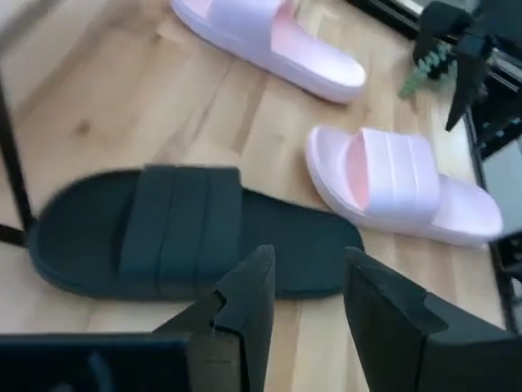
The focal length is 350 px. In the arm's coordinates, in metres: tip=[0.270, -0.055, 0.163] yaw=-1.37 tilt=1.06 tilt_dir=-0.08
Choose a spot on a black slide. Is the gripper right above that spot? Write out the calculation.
Black slide: pixel (176, 235)
Spot straight below the gripper: (181, 365)
Error right in the picture ≈ -0.027 m
Error up in the picture ≈ 0.060 m
Picture right, in the arm's axes = (cos(yaw), sin(yaw)) = (cos(-1.37), sin(-1.37)) = (0.199, -0.980)
Picture up, in the arm's axes = (-sin(yaw), cos(yaw)) = (0.980, 0.199)
Move = error right * picture right + error up * picture up = -0.027 * (0.199, -0.980) + 0.060 * (0.980, 0.199) = (0.053, 0.038) m
New position = tip + move = (0.270, -0.055) + (0.053, 0.038) = (0.323, -0.017) m
Distance to move = sqrt(0.053^2 + 0.038^2) = 0.065 m
Lined up (within 0.02 m)? 0.065 >= 0.02, so no
